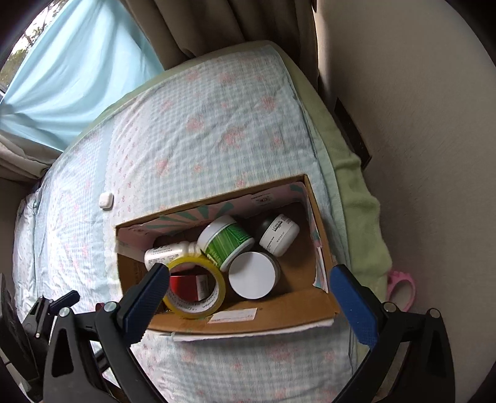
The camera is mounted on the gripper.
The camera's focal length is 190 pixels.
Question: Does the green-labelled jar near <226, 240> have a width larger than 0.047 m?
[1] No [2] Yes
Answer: [2] Yes

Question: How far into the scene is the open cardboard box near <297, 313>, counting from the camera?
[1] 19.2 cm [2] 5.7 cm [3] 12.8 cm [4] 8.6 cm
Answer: [1] 19.2 cm

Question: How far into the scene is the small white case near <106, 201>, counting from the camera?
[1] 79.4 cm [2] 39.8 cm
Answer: [2] 39.8 cm

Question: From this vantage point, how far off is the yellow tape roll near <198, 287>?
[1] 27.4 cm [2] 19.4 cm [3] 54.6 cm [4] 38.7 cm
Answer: [1] 27.4 cm

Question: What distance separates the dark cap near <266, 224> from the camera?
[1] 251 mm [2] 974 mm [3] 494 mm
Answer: [1] 251 mm

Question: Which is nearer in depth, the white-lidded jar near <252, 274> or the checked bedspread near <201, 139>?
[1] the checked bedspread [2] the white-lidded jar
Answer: [2] the white-lidded jar

